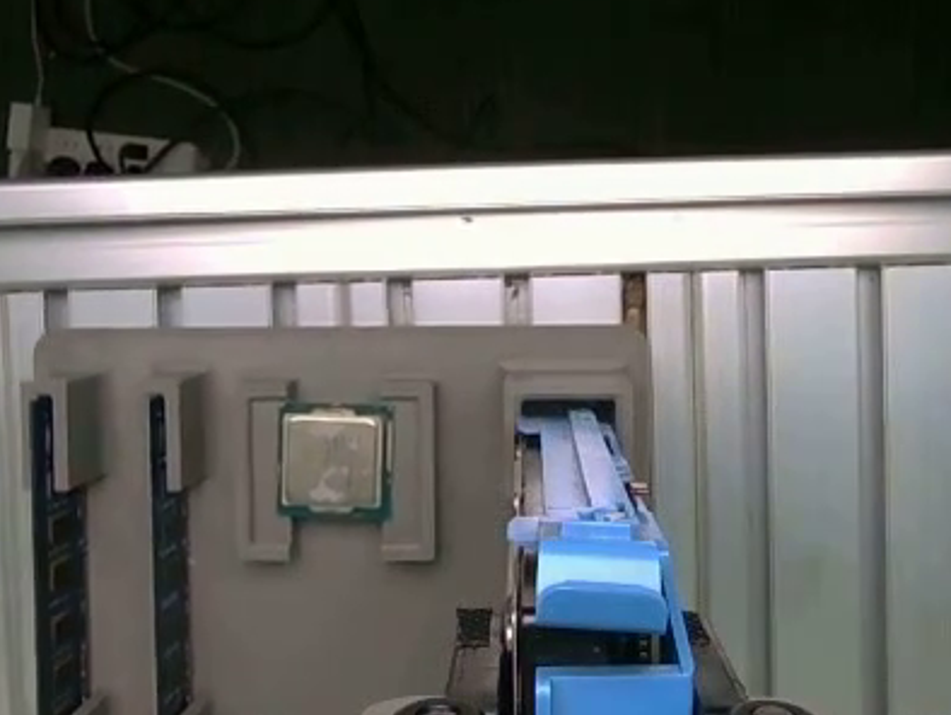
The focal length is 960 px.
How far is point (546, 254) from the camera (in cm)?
32.7
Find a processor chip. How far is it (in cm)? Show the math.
Pixel: (331, 445)
Edge pixels: (333, 407), (333, 515)
Size in pixels = 515 - 407 = 108 px
Physical size ≈ 3.5 cm
Distance from the camera = focal length × physical size / size in pixels = 960 × 3.5 / 108 = 31.1 cm
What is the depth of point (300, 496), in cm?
31.1
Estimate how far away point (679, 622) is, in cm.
13.6
